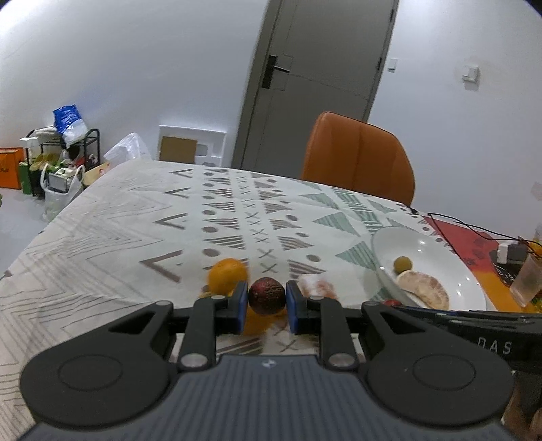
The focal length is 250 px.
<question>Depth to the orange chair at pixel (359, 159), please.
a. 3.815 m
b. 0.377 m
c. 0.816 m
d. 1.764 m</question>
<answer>c. 0.816 m</answer>
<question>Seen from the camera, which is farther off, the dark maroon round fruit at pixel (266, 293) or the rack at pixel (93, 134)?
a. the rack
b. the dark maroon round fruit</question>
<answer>a. the rack</answer>
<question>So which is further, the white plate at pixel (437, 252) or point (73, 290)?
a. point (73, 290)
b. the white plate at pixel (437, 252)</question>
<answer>b. the white plate at pixel (437, 252)</answer>
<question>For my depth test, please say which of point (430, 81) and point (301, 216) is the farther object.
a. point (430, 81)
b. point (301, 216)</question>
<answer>a. point (430, 81)</answer>
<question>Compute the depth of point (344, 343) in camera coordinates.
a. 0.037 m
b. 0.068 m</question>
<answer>b. 0.068 m</answer>
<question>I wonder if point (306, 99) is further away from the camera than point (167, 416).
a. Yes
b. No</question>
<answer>a. Yes</answer>
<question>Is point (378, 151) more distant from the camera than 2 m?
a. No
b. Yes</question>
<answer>a. No</answer>
